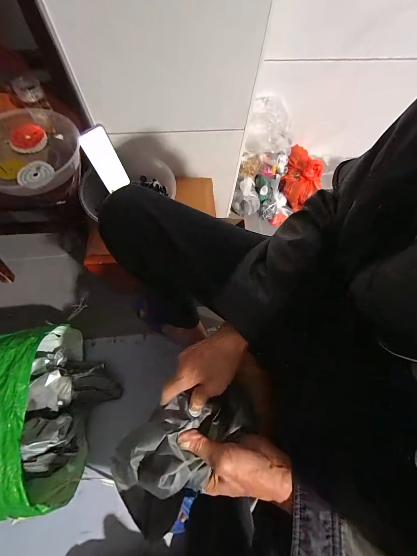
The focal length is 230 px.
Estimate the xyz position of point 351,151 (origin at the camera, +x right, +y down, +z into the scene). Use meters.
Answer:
(0.729, -0.643, 1.175)

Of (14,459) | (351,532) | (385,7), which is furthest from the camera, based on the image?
(385,7)

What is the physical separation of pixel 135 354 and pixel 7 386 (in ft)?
1.11

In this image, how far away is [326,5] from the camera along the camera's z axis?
0.64 metres

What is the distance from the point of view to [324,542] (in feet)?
0.80

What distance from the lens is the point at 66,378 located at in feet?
2.10

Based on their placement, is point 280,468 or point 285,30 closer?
point 280,468

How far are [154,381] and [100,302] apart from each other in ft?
1.07

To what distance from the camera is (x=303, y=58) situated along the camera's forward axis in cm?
72.5

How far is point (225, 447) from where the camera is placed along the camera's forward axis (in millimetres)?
299

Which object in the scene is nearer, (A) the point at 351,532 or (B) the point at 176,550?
(A) the point at 351,532

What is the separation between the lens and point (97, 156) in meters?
0.58

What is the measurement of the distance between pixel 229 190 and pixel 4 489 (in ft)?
3.03

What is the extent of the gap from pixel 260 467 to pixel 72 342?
2.132 ft

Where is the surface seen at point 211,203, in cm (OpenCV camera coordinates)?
(0.9, -25.1, 78.2)

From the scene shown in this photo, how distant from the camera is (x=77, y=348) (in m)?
0.72

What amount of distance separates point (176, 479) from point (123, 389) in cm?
49.2

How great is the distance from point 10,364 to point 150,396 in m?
0.38

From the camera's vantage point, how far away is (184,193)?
2.450ft

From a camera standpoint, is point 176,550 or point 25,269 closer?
point 176,550

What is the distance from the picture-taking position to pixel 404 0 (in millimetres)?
652

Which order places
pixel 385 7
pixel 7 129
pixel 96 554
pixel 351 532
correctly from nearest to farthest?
pixel 351 532, pixel 7 129, pixel 96 554, pixel 385 7

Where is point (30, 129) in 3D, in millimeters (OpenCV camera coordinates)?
(-401, -334, 520)
